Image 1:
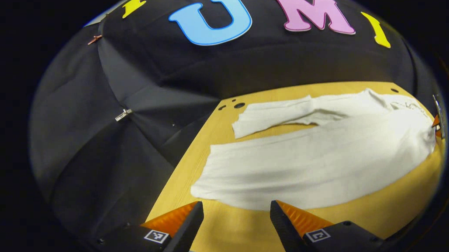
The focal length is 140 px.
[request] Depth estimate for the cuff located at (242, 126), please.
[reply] about 44 centimetres
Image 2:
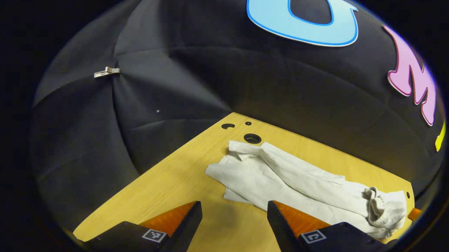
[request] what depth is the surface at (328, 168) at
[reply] about 30 centimetres
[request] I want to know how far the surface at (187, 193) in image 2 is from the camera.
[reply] about 22 centimetres
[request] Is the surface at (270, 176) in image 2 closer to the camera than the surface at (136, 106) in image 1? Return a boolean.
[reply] true
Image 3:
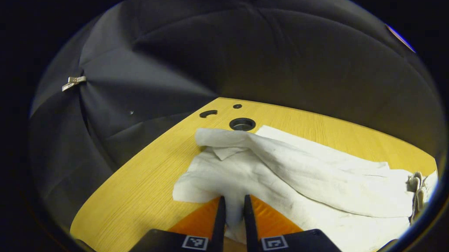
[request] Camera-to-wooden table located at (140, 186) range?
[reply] about 15 centimetres
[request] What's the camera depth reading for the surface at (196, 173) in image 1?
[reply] about 33 centimetres
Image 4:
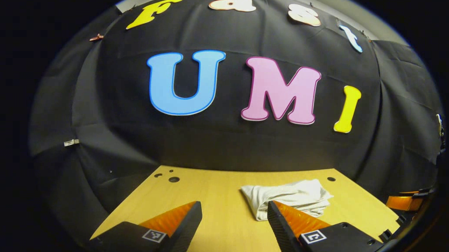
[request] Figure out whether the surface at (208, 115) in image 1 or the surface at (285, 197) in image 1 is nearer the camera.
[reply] the surface at (285, 197) in image 1
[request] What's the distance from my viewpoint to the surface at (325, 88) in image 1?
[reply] about 48 centimetres
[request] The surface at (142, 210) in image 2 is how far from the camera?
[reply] about 17 centimetres
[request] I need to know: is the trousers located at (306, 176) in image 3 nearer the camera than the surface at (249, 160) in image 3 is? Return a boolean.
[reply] true
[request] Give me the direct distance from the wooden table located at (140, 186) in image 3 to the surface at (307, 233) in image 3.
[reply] about 20 centimetres
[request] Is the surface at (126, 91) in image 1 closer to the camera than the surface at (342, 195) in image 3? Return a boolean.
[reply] false
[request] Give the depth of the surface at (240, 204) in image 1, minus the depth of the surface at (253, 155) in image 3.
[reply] 5 centimetres
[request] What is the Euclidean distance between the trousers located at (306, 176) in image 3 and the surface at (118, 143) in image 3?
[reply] about 56 centimetres
